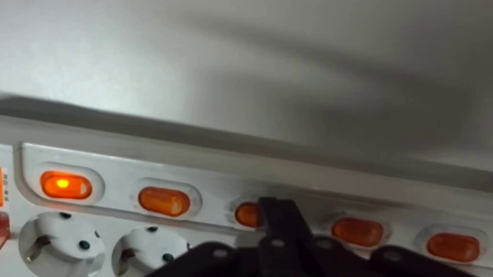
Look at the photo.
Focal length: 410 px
If the photo were flipped vertically, which side would the sixth switch located at column 65, row 185 be on, right or left?
left
Which side of the sixth switch located at column 65, row 185 would you tap to send it toward the middle of the picture, left or right?
left
